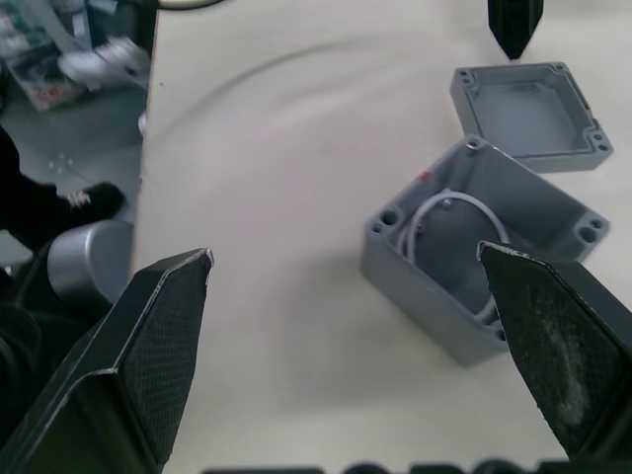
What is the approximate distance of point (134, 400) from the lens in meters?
0.061

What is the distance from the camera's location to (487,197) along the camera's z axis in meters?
0.189

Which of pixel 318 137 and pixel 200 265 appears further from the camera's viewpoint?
pixel 318 137

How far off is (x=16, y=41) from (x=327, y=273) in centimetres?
138.6

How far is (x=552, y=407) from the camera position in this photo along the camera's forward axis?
7.3 centimetres

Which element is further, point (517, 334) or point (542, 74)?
point (542, 74)

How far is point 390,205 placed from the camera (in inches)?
6.21

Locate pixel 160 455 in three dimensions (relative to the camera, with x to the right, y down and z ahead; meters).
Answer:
(-0.028, 0.039, 0.068)

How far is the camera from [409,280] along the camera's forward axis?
0.506 ft

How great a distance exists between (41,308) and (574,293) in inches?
13.80

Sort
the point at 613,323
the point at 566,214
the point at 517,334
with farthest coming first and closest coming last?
the point at 566,214 → the point at 517,334 → the point at 613,323

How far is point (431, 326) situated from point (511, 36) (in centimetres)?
17.5

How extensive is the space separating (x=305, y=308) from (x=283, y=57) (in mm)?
194

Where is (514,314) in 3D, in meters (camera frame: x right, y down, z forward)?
(0.045, 0.018, 0.087)

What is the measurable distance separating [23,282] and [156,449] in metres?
0.319

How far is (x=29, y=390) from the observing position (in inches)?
9.53

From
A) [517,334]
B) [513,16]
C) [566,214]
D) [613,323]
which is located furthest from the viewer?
[513,16]

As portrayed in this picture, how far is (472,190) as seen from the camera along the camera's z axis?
0.192 metres

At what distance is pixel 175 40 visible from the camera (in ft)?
0.998

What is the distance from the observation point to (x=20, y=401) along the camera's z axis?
236mm

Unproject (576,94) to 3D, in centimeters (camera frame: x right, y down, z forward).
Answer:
(16.2, -8.7, 23.6)

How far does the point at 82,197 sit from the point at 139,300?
1.127m

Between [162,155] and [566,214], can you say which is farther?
[162,155]
